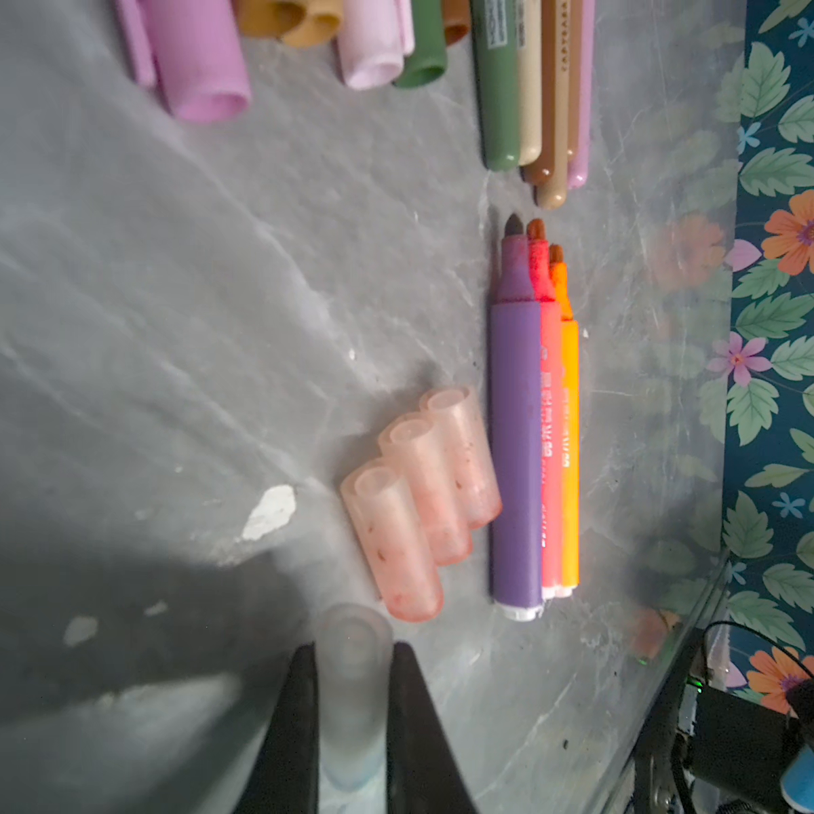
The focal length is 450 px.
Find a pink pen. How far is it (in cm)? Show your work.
Position in the image: (179, 35)
Edge pixels: (131, 68), (239, 44)
Apparent size = √((239 - 131)² + (68 - 44)²) = 111 px
Actual size ≈ 1.7 cm
Distance from the camera = focal length × actual size / apparent size = 450 × 1.7 / 111 = 6.9 cm
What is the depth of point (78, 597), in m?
0.069
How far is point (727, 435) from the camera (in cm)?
58.4
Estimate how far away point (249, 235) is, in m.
0.087
